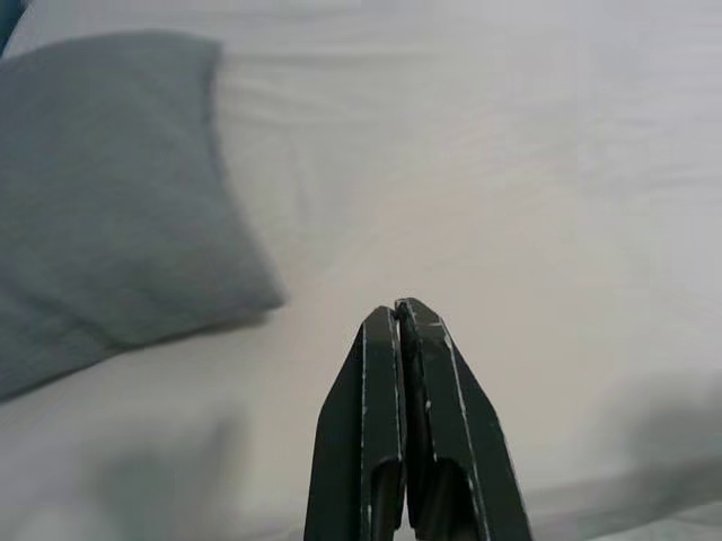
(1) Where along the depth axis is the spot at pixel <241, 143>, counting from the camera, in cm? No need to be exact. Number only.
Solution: 46
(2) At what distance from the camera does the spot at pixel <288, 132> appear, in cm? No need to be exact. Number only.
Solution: 47
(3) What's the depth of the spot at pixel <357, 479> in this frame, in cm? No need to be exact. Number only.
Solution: 6
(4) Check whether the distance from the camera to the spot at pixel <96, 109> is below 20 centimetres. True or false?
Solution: False.
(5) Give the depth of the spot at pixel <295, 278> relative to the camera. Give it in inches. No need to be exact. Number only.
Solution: 15
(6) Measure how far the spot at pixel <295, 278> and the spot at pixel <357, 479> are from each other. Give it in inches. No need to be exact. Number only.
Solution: 13
